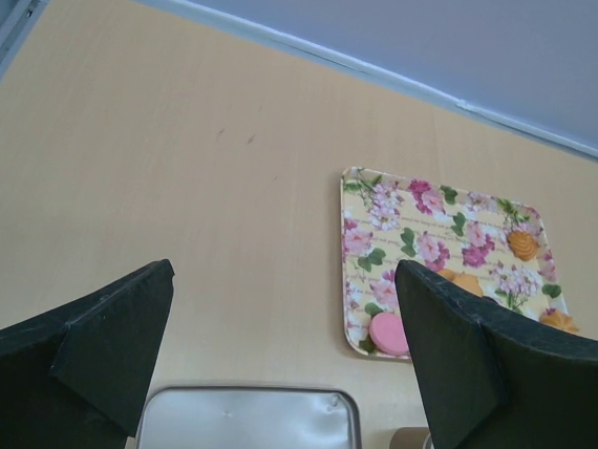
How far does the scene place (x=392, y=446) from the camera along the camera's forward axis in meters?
0.369

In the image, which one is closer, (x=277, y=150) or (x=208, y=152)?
(x=208, y=152)

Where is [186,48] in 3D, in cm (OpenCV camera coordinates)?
(-13.6, -21.2, 49.2)

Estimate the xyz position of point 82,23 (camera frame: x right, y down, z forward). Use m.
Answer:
(-0.245, -0.227, 0.458)

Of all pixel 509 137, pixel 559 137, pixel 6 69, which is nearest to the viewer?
pixel 6 69

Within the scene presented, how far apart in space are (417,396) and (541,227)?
299mm

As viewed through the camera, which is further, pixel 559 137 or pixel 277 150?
pixel 559 137

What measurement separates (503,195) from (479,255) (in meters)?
0.120

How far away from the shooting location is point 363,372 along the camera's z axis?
391 millimetres

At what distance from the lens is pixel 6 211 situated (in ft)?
1.143

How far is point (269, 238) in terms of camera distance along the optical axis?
419 millimetres

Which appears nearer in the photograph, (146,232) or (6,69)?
(146,232)

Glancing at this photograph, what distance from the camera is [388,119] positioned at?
555 millimetres

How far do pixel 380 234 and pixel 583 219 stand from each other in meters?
0.358

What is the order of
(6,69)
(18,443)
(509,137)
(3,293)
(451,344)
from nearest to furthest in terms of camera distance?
1. (18,443)
2. (451,344)
3. (3,293)
4. (6,69)
5. (509,137)

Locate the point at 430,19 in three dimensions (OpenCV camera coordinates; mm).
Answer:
(171, -266, 527)

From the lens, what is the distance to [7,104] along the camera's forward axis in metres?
0.390

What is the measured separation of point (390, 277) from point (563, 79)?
1.372 ft

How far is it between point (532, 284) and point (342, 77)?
36.5cm

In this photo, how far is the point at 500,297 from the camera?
18.89 inches

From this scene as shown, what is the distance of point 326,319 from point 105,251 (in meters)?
0.214

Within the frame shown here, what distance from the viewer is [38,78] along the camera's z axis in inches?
16.20

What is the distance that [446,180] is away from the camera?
0.540m
